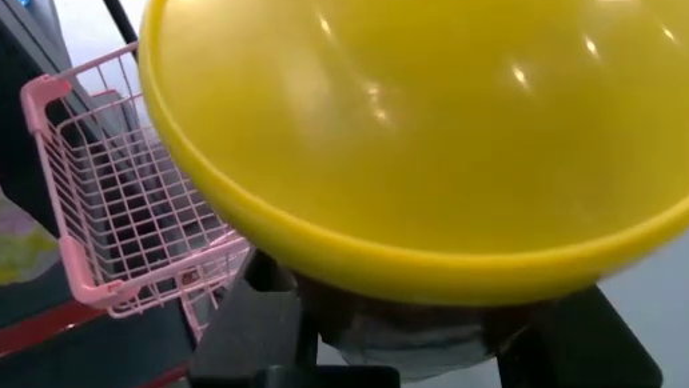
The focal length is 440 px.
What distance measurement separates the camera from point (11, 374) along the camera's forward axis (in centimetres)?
93.2

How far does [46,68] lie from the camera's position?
0.669m

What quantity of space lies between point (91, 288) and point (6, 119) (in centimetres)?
41.8

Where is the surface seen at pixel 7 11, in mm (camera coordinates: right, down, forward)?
(-450, -245, 607)

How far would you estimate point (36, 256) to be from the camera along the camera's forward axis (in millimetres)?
623

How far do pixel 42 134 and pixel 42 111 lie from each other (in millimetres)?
49

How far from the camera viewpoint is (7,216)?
0.551 m

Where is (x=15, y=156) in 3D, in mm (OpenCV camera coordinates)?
(-521, -60, 727)

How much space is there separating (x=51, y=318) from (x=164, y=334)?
0.365m

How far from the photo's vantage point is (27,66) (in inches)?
25.09

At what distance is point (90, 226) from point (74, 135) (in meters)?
0.187

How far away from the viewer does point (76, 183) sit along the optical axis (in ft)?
1.780

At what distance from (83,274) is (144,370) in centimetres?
60.8

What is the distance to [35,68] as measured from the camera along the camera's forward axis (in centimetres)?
64.5

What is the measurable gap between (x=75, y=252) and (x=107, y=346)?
62.3cm

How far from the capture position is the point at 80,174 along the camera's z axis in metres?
0.569

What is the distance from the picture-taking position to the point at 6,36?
0.594m

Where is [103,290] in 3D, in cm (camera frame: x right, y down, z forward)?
(-22.8, 9.0, 43.6)
